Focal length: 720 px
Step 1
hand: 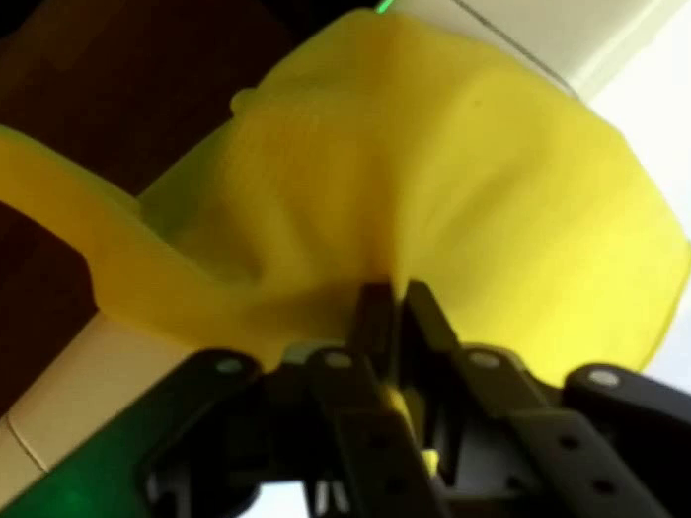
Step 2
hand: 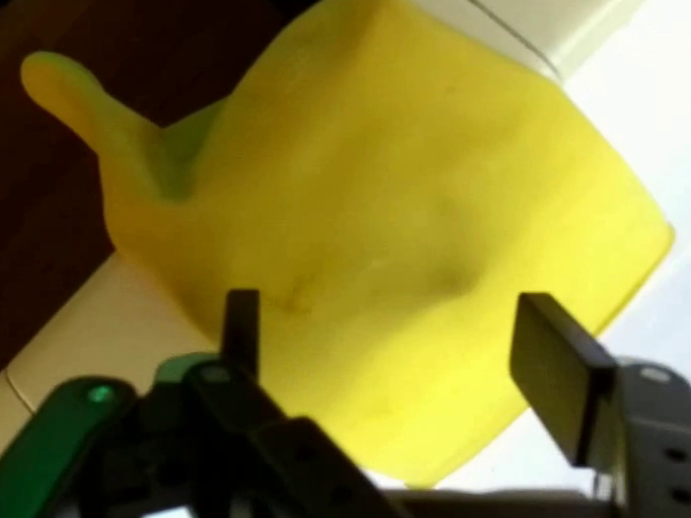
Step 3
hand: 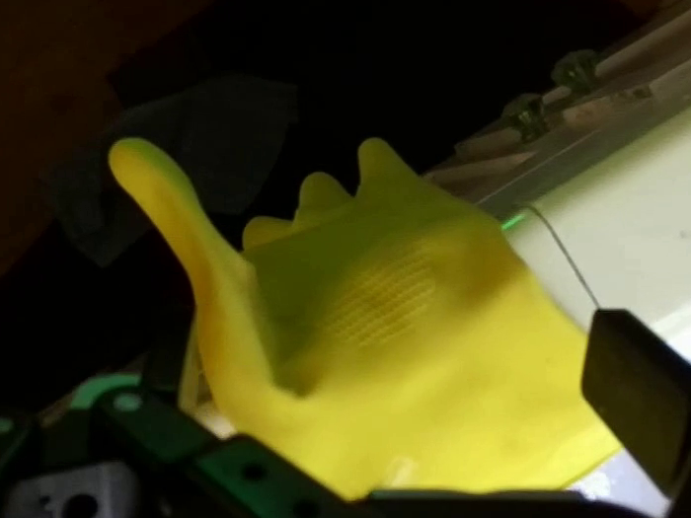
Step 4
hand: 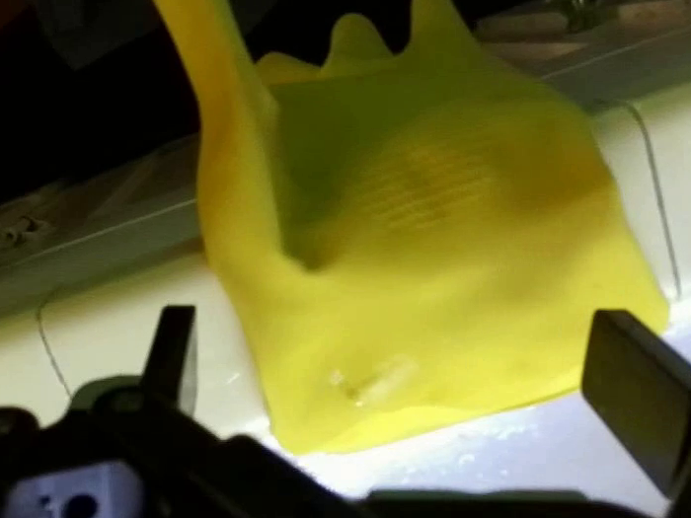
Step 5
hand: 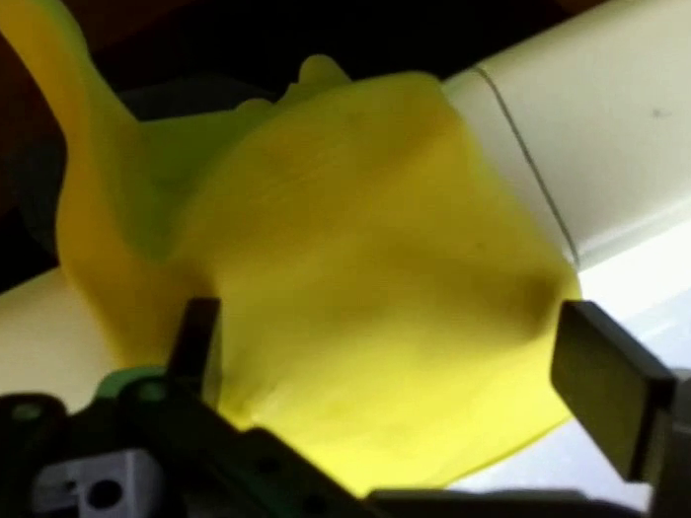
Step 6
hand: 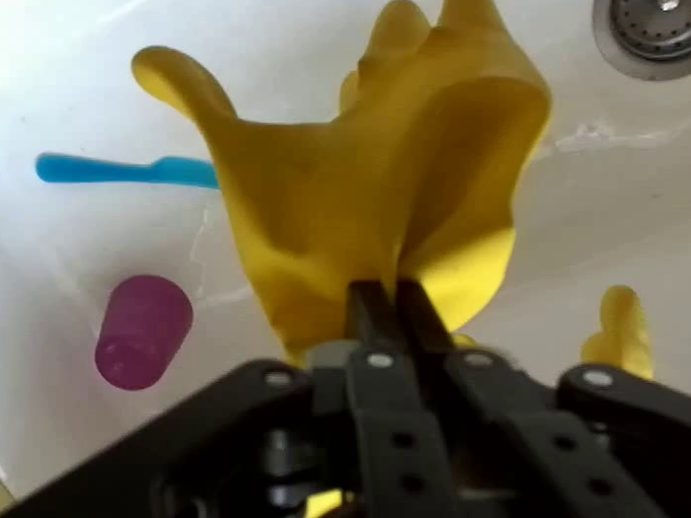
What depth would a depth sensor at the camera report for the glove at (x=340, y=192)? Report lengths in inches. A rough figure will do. About 7 inches
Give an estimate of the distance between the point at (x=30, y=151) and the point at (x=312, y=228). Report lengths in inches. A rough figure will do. About 19 inches
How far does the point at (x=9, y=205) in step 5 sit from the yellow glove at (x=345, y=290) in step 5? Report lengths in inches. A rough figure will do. About 37 inches
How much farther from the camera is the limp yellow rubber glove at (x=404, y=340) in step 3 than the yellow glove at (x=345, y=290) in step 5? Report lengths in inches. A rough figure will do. 2 inches
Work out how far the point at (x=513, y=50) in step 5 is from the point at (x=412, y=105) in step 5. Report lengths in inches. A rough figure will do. About 1 inch
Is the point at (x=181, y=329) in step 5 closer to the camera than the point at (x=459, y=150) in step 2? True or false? True
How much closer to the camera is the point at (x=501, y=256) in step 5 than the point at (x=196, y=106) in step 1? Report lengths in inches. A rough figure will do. 37 inches
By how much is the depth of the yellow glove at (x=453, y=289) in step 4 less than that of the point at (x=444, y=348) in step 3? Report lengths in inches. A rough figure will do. 1 inch
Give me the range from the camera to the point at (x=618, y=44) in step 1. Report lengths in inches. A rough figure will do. About 7 inches
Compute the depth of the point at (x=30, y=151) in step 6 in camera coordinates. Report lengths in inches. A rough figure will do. About 22 inches
